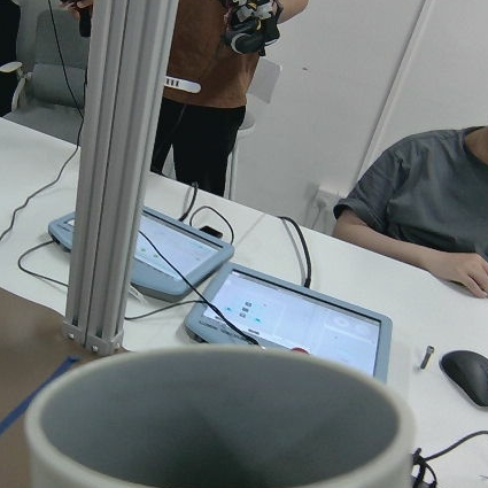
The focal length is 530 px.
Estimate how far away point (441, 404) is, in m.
0.78
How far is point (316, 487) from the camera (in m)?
0.10
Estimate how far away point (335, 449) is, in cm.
14.5
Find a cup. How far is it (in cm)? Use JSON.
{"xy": [188, 432], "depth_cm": 16.5}
